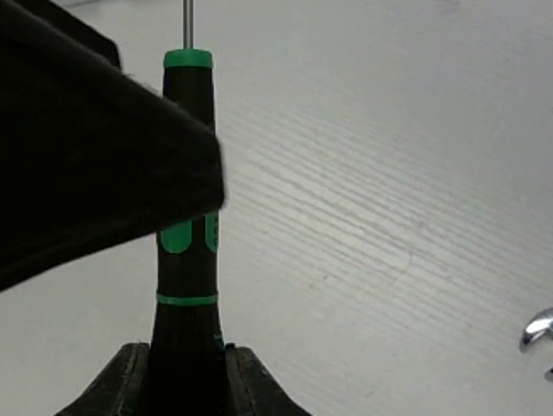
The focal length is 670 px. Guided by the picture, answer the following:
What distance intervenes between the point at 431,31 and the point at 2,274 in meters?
0.330

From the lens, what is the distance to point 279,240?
35.2 centimetres

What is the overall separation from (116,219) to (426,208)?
0.870 feet

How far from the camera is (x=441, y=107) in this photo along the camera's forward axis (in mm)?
358

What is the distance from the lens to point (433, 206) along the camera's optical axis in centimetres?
33.9

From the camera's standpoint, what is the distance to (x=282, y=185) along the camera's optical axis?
1.195 ft

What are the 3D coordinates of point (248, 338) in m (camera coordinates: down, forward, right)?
(0.066, 0.336, -0.014)

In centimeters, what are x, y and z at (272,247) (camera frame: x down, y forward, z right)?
(2.1, 35.2, -0.3)

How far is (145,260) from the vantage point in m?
0.367

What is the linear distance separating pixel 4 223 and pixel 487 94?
1.015 ft

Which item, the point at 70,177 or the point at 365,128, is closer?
the point at 70,177

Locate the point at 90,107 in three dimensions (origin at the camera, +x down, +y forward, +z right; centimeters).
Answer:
(-1.3, 8.6, -2.4)

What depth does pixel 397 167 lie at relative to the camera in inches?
13.84

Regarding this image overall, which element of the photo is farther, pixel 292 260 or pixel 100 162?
pixel 292 260

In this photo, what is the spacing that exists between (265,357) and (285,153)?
0.111 metres

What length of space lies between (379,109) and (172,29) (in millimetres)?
144

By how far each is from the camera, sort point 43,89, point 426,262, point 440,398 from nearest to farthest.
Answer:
1. point 43,89
2. point 440,398
3. point 426,262

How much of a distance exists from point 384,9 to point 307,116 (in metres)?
0.074

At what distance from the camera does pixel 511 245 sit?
1.060ft

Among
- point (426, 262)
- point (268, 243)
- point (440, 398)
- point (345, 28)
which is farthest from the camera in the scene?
point (345, 28)

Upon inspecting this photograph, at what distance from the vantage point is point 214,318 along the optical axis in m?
0.137

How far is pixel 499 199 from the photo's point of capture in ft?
1.092

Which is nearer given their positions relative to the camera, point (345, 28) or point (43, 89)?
point (43, 89)
